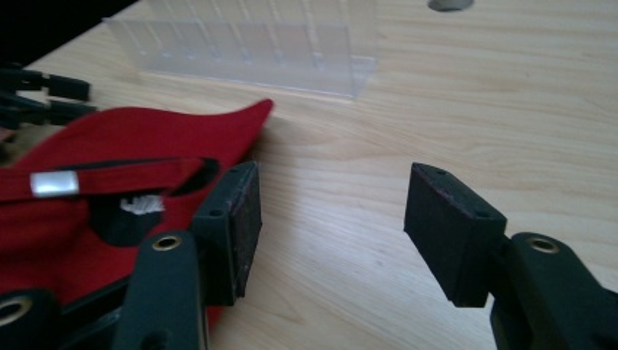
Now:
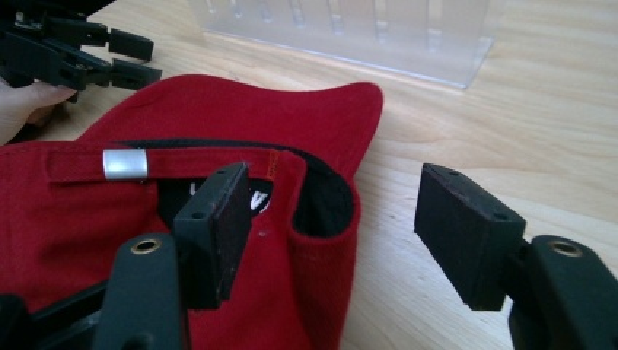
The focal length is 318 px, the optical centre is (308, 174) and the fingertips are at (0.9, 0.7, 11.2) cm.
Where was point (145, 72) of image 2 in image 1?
[80, 109]
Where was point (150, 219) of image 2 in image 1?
[82, 231]
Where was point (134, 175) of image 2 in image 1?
[66, 193]
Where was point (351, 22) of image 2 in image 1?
[256, 52]
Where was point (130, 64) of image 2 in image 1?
[67, 104]
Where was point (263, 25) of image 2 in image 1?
[188, 61]
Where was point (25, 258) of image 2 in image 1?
out of view
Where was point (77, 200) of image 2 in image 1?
[7, 217]
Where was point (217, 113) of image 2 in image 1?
[147, 138]
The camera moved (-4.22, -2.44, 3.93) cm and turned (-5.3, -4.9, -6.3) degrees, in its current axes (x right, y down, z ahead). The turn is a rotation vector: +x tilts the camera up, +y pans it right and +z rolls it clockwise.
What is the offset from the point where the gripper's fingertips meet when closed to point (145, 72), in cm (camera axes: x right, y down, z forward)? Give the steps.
Match in image 1: (80, 109)
Lens distortion: small
Corrected for the turn = (80, 109) rotated by (5.3, 4.9, 6.3) degrees = (123, 59)
Shift in x = 123 - 145 = -22 px
Pixels from centre = 123 - 308 = -185 px
Depth = (focal length * move right - pixels from centre * move ahead) / shift = (318 * (-4.22) - (-185) * 3.93) / (-22) = (-1341.96 - (-727.05)) / (-22) = -614.91 / (-22) = 28.0 cm
Right of the camera ≈ -14.6 cm
Down from the camera ≈ -9.1 cm
From the fingertips = (right, down, depth) - fingertips = (-14.6, -9.1, 28.0) - (0.9, 0.7, 11.2) = (-15.5, -9.8, 16.8) cm
Would closing now pinch that exact spot? no
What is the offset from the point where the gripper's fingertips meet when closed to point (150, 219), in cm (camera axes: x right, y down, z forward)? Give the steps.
Match in image 1: (82, 231)
Lens distortion: small
Corrected for the turn = (82, 231) rotated by (5.3, 4.9, 6.3) degrees = (119, 177)
Shift in y = 177 - 219 = -42 px
Pixels from centre = 177 - 174 = 3 px
Depth = (focal length * move down - pixels from centre * move ahead) / shift = (318 * (-2.44) - 3 * 3.93) / (-42) = (-775.92 - 11.79) / (-42) = -787.71 / (-42) = 18.8 cm
Right of the camera = (x - centre x) * depth / focal length = (150 - 308) * 18.8 / 318 = -9.3 cm
Down from the camera = (y - centre y) * depth / focal length = (219 - 174) * 18.8 / 318 = 2.7 cm
From the fingertips = (right, down, depth) - fingertips = (-9.3, 2.7, 18.8) - (0.9, 0.7, 11.2) = (-10.2, 2.0, 7.6) cm
Would closing now pinch that exact spot? no
